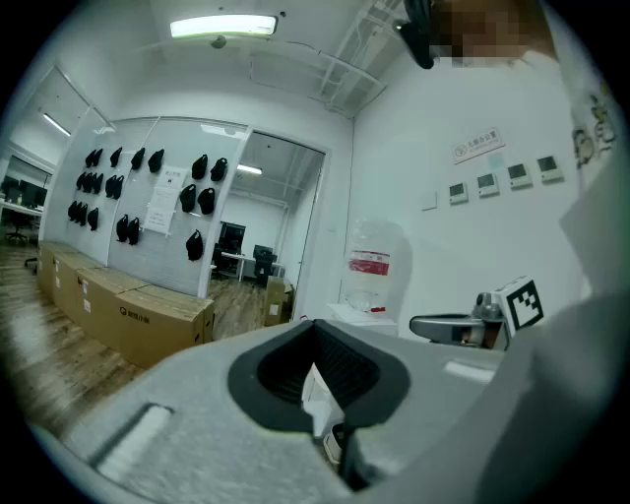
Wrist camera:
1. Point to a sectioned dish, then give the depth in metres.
No sectioned dish in view.
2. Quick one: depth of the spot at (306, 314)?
About 1.46 m.
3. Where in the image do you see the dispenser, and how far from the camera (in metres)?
(366, 313), 0.66 m
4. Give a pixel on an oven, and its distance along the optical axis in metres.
Not visible.
